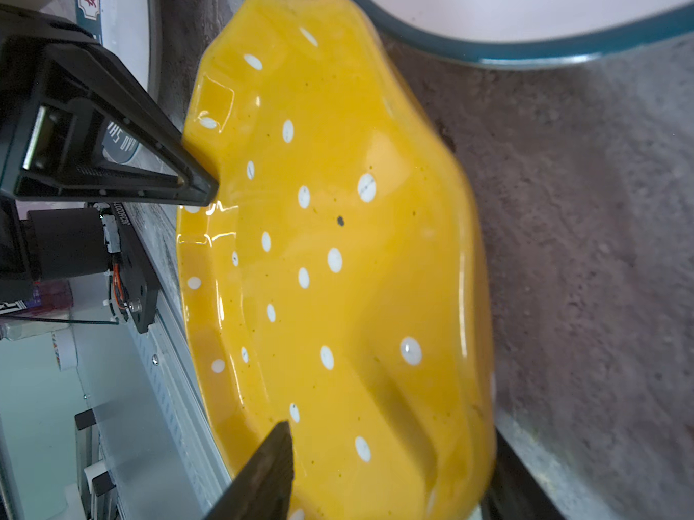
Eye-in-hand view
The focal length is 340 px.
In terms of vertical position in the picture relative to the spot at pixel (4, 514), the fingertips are further up.
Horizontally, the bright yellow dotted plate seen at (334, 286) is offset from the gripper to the left.
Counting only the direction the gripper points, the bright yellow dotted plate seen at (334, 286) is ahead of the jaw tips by 0.049 m.
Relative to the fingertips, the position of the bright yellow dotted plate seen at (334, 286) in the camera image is higher.
